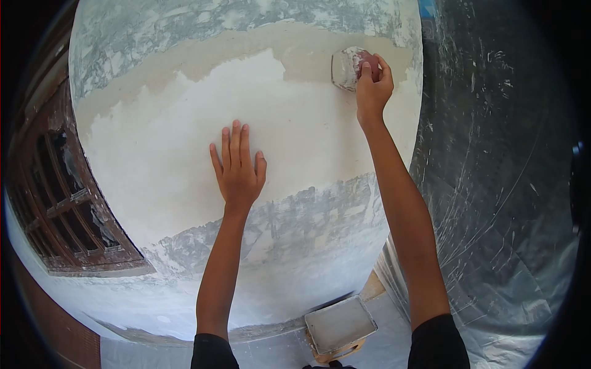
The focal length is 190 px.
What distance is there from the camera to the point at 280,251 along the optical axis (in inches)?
22.14

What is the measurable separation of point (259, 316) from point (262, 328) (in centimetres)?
30.1

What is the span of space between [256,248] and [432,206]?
67.6 centimetres

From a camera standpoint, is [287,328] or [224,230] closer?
[224,230]

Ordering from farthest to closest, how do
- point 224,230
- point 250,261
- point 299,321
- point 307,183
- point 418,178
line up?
point 299,321 → point 418,178 → point 250,261 → point 307,183 → point 224,230

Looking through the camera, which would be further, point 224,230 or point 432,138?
point 432,138

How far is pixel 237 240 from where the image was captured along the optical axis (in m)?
0.364

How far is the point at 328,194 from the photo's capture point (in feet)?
1.631

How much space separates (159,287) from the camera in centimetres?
49.3

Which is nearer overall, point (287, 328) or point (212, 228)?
point (212, 228)

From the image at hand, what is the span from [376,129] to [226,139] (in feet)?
0.877

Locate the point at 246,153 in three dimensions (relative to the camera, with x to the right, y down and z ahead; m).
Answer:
(-0.091, -0.067, 0.339)

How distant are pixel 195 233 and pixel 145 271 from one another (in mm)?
312

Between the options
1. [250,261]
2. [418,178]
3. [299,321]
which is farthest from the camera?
[299,321]

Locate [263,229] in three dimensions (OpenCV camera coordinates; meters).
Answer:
(-0.083, 0.106, 0.491)

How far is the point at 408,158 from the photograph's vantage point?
1.735ft

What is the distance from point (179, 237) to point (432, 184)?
0.851 m

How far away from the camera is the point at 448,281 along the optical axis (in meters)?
0.569

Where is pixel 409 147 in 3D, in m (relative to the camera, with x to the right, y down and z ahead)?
(0.358, -0.131, 0.503)

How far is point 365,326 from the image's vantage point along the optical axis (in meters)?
0.834

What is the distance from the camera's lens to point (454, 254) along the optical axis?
51.8 cm

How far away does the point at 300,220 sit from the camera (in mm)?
514

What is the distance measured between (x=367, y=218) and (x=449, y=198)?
32.9 cm
